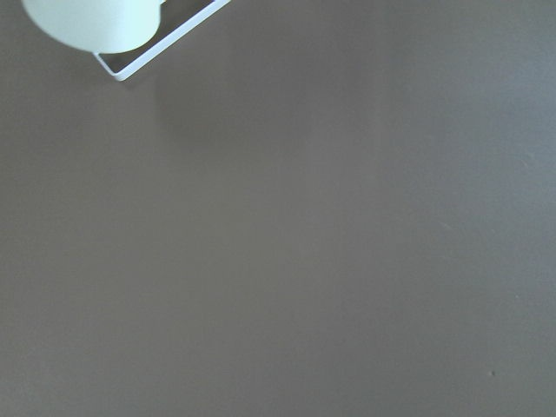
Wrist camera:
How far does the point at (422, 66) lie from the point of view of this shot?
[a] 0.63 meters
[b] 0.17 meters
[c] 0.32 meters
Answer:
[c] 0.32 meters
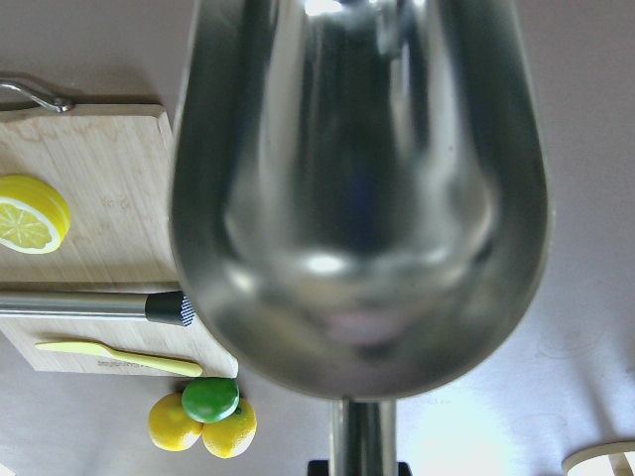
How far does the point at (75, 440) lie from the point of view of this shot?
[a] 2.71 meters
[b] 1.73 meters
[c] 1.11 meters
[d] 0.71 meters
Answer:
[d] 0.71 meters
